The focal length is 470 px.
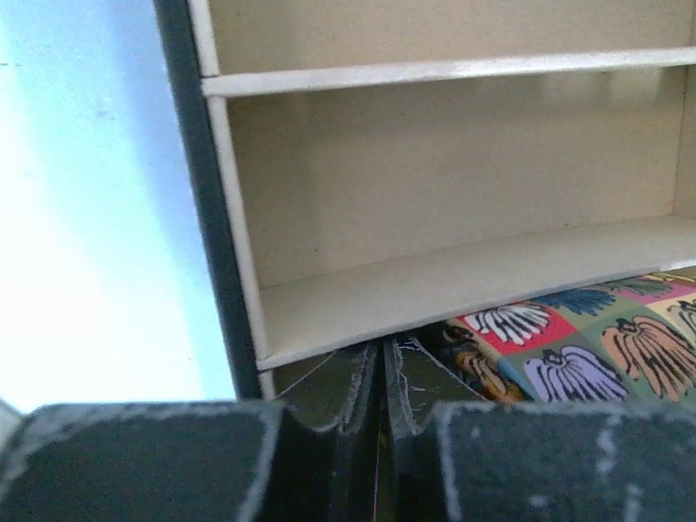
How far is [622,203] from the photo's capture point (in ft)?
0.555

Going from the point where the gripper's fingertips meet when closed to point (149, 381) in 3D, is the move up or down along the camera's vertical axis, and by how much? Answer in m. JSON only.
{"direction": "down", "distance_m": 0.019}

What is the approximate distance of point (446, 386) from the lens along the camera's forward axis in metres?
0.084

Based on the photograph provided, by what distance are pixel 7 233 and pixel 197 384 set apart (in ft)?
0.219

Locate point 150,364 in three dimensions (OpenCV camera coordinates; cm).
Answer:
(-6.0, 3.2, 14.8)

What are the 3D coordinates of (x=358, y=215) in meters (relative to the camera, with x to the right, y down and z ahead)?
(0.004, -0.014, 0.148)

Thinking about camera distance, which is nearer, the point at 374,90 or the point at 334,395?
the point at 334,395

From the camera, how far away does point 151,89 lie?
128 millimetres

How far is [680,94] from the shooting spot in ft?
0.537

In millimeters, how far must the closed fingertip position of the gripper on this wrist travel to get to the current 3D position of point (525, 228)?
64

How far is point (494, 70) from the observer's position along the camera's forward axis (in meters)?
0.106

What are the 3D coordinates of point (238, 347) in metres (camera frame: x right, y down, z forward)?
(-0.024, 0.019, 0.104)

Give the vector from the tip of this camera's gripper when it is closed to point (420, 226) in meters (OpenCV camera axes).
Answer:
(0.015, -0.029, 0.005)

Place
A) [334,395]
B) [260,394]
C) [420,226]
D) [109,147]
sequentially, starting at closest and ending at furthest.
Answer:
1. [334,395]
2. [260,394]
3. [109,147]
4. [420,226]

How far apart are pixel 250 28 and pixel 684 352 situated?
13.2 cm

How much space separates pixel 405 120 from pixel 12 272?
0.388 ft

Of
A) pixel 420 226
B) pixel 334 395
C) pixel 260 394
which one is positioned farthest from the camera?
pixel 420 226

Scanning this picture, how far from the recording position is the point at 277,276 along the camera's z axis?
0.483 ft

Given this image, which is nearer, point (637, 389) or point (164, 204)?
point (637, 389)

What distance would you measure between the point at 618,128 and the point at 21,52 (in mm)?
182

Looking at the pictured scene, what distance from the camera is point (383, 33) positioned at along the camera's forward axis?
136 millimetres

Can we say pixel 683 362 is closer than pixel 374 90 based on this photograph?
Yes

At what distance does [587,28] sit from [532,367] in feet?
0.403

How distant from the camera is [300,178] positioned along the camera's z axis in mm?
141

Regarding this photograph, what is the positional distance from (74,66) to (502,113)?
12.3 centimetres

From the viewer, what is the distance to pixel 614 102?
6.24 inches

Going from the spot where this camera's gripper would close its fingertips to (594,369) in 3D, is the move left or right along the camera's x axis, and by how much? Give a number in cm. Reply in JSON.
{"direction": "right", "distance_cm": 4.1}
